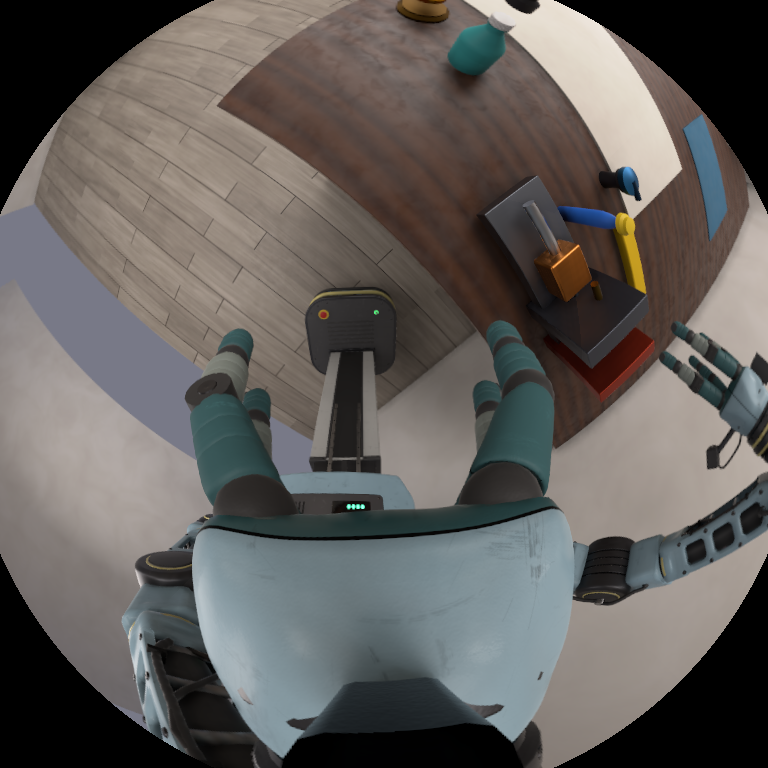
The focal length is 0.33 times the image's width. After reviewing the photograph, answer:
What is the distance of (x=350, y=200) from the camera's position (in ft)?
3.300

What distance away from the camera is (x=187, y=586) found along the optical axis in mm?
123

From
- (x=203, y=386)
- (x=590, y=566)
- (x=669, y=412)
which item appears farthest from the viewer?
(x=669, y=412)

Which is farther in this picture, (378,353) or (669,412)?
(378,353)

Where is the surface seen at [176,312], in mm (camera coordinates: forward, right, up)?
(1227, -1367, 471)

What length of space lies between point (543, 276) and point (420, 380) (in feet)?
4.285

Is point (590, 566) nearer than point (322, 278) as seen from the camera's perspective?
Yes

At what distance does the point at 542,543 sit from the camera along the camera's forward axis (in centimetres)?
2.8

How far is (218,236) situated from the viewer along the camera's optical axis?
101.4 cm

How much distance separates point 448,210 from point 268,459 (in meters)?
0.422

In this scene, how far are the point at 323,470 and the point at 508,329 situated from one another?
67.7cm

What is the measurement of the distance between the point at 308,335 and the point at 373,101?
1.045 metres

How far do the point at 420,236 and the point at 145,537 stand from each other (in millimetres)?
2805

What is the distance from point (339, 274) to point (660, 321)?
143.0cm

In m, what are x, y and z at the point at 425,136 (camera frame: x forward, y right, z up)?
(0.250, 0.063, 0.377)

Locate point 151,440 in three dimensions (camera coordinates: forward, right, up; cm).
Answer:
(179.4, -241.4, -58.7)

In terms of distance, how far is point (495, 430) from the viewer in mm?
58

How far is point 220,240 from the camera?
103.0cm

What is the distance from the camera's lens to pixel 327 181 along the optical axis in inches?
36.76

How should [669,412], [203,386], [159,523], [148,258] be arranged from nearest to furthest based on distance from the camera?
1. [203,386]
2. [669,412]
3. [148,258]
4. [159,523]

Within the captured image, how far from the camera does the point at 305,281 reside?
1.241 metres

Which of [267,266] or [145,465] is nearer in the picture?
[267,266]

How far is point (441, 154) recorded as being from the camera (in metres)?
0.269
